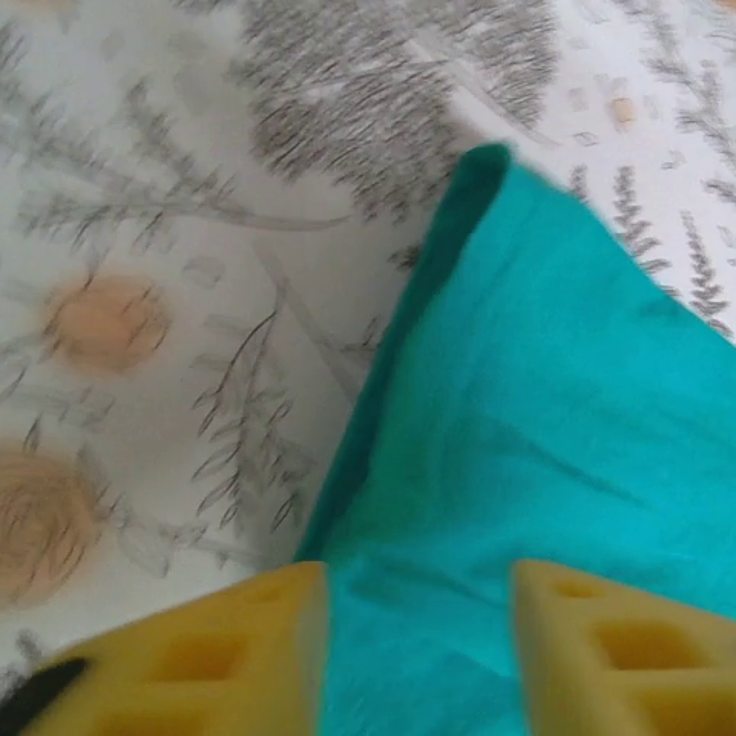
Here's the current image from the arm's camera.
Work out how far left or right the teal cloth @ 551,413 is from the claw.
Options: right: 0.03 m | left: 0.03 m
right: 0.03 m

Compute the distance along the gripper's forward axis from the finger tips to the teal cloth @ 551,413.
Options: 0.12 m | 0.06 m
0.06 m

